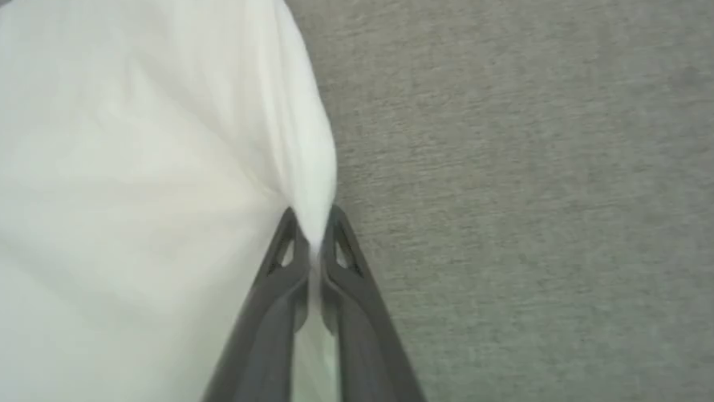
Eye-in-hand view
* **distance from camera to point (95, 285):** 13.4 centimeters
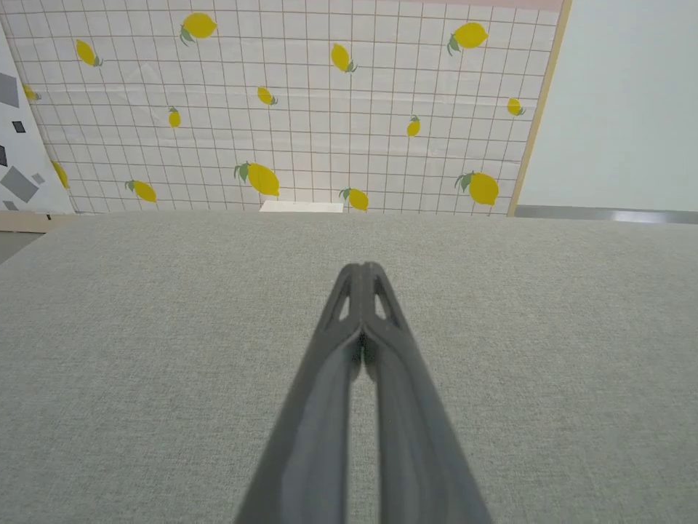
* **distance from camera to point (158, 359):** 25.9 centimeters
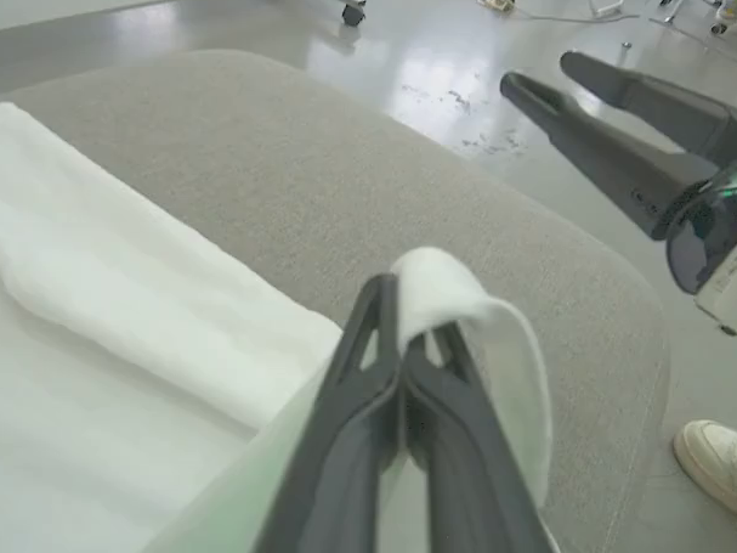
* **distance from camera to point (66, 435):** 23.8 centimeters
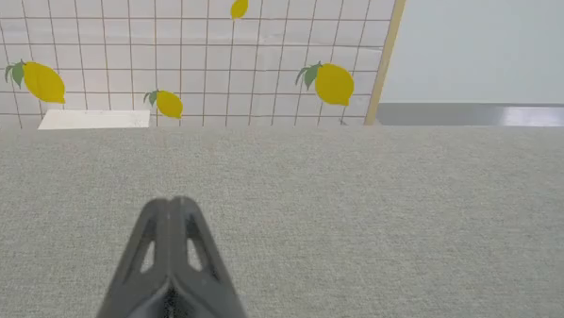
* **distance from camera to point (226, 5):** 87.8 centimeters
